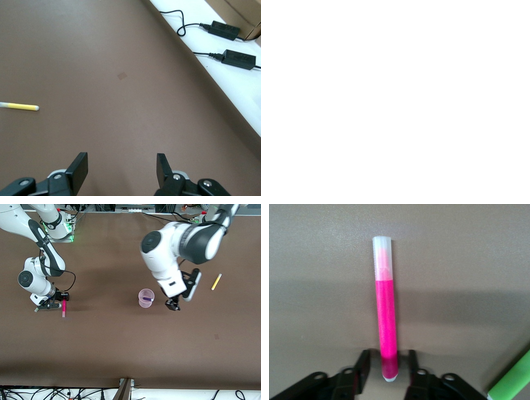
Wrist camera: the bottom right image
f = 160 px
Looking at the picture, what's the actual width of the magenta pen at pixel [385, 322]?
16 millimetres.
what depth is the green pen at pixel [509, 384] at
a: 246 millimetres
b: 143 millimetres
b
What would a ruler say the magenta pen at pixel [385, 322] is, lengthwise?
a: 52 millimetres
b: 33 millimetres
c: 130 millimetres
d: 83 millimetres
c
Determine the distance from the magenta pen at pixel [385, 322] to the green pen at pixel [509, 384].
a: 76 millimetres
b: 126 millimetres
b
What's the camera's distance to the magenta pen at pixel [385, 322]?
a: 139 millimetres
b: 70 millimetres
a
